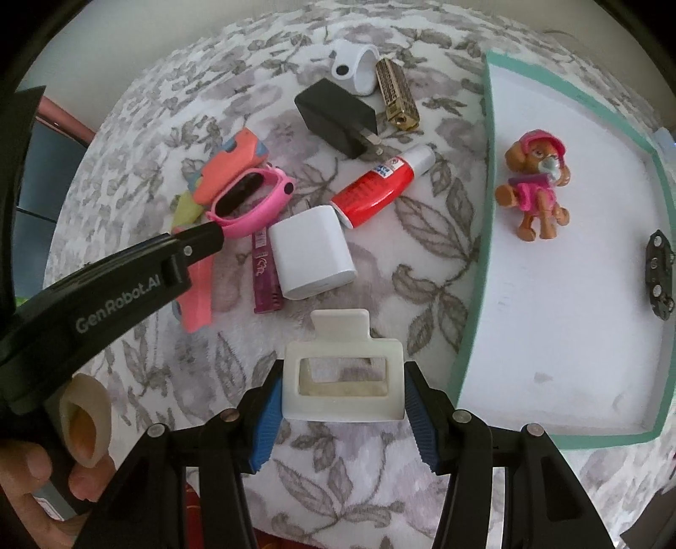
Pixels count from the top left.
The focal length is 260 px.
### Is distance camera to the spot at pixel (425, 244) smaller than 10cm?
No.

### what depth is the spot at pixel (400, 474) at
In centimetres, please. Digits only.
13.6

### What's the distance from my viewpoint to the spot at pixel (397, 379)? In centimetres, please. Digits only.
10.1

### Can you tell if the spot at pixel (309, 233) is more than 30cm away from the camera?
No.

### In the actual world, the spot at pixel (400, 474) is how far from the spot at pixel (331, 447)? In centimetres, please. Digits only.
4.9

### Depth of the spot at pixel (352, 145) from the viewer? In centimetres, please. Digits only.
15.0

